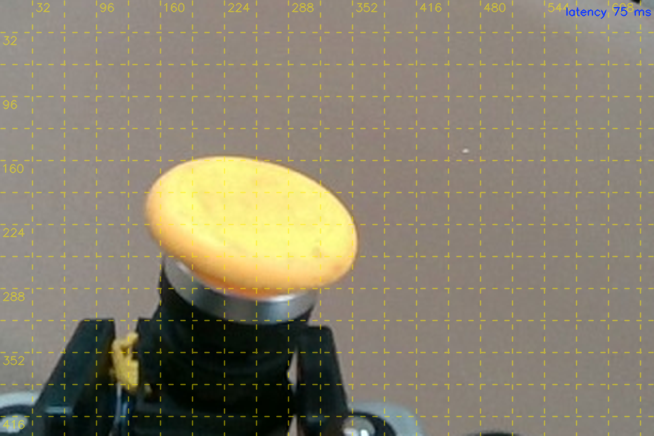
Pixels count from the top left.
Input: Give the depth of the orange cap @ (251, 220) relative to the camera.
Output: 5.0 inches
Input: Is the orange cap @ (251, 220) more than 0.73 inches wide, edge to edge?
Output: yes
